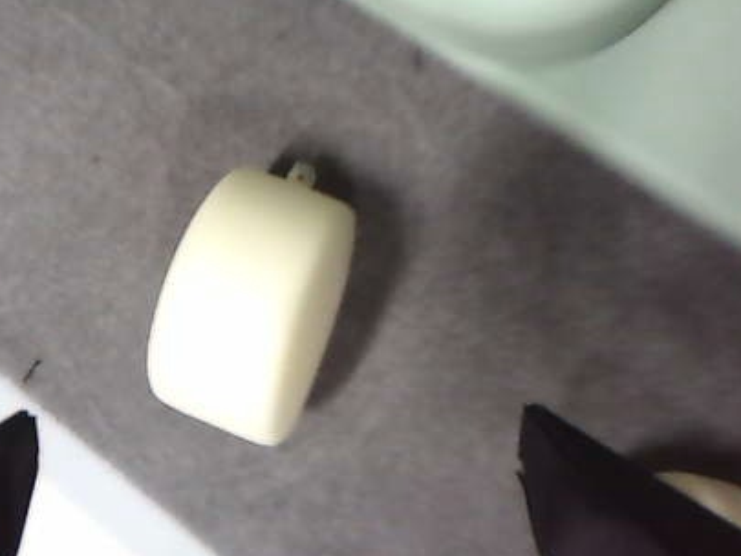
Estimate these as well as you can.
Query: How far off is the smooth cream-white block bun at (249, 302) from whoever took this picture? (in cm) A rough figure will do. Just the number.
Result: 18
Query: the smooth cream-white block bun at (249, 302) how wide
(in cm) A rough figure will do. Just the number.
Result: 4
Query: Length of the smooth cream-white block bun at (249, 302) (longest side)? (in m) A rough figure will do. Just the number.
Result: 0.07
